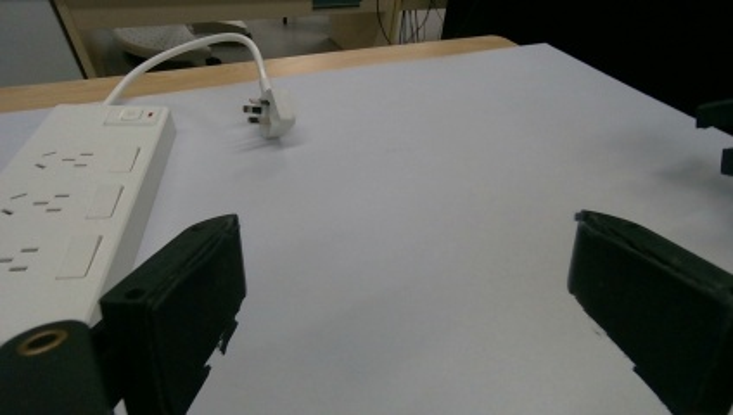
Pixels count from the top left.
With x set to the power strip's center column, would img[:, :x] contain the plug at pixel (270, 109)'s center?
[a] no
[b] yes

[a]

If the power strip and the plug were packed into a tray keeping their left-to-right order from the photo, which end would the plug go in, left or right?
[a] right
[b] left

[a]

Calling sorted(objects, key=lambda o: o.y) on pixel coordinates with y pointing down, which is last, the plug or the power strip?
[a] the power strip
[b] the plug

[a]

If this photo were rotated 180 degrees, which would then sit nearer the top edge, the power strip or the plug?
[a] the power strip
[b] the plug

[a]

